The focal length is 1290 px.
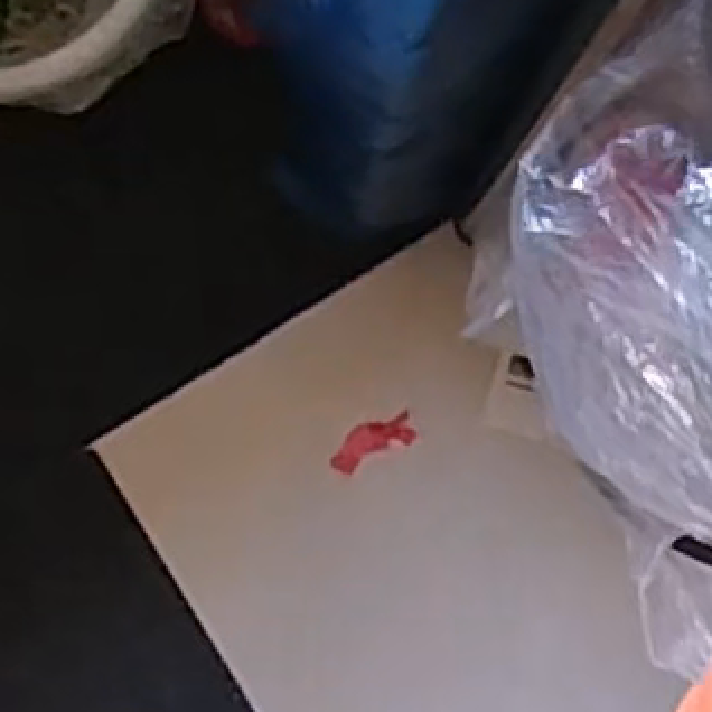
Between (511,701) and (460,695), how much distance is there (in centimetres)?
4.3

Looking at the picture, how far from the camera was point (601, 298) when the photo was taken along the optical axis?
15.26 inches

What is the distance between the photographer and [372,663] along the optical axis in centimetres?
108.5

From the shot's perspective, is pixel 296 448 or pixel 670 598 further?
pixel 296 448

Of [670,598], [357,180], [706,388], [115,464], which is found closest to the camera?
[706,388]

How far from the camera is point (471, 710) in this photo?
108.4cm

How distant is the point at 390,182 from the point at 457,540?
0.383 metres

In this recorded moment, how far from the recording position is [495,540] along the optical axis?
1108 mm

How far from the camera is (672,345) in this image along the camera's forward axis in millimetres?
363

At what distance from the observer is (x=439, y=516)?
3.652ft

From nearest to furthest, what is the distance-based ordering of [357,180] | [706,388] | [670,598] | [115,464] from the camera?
[706,388], [670,598], [357,180], [115,464]

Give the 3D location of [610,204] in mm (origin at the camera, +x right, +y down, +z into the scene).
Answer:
(83, -49, 416)

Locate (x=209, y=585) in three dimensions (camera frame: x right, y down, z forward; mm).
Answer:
(-120, 188, 1061)

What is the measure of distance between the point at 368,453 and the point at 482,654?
20.0cm

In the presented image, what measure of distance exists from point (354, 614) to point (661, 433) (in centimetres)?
76.4

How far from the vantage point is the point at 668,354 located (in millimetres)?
362

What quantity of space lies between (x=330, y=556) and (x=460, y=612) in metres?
0.121

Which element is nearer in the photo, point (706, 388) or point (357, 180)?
point (706, 388)

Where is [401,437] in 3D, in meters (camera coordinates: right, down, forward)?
(0.038, 0.067, 1.059)

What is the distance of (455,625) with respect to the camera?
1.099m

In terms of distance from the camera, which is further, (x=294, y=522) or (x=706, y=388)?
(x=294, y=522)

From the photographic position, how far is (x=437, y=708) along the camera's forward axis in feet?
3.553

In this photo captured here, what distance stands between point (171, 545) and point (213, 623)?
0.241 feet
